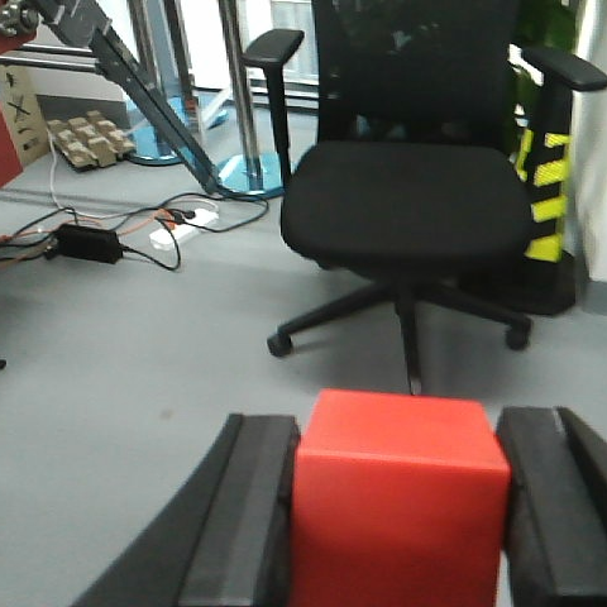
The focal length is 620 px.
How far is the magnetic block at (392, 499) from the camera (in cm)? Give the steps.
Actual size: about 3.2 cm
Endpoints: (292, 498), (506, 501)
Size in the image = sqrt((506 - 292)^2 + (501 - 498)^2) = 214 px
Distance = focal length * actual size / size in the image = 620 * 3.2 / 214 = 9.3 cm
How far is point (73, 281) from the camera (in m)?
1.74
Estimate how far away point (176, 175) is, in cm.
225.1
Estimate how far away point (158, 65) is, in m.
2.10
